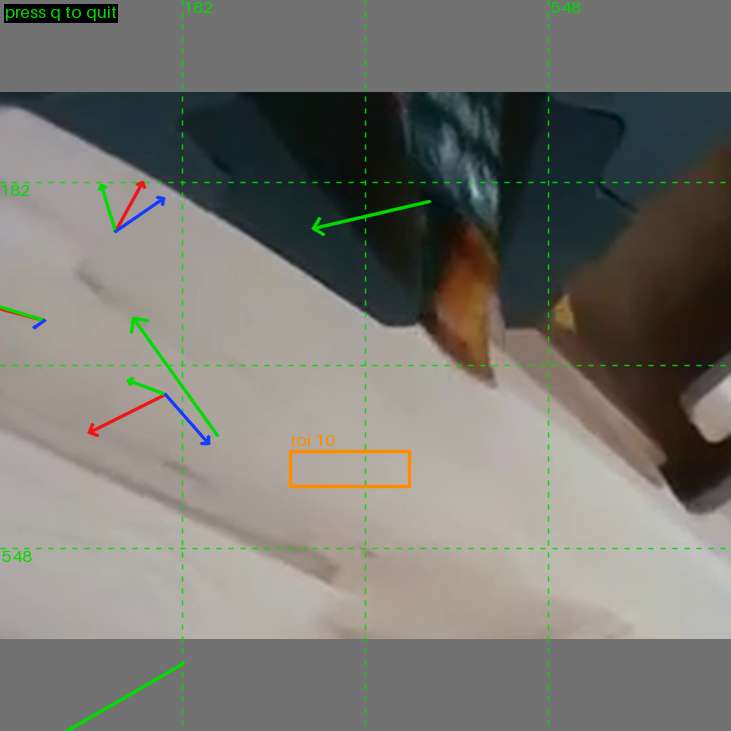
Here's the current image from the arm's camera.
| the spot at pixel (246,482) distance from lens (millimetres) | 264 |
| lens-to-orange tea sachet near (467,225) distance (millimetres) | 153 |
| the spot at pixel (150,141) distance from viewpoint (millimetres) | 69 |
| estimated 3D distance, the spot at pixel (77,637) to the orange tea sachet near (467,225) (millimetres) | 197 |
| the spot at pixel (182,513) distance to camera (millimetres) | 265 |
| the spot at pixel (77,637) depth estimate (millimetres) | 286 |
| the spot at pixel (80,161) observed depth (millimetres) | 207 |
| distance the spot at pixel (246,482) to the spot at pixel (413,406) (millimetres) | 51 |
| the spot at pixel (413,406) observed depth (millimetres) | 260 |
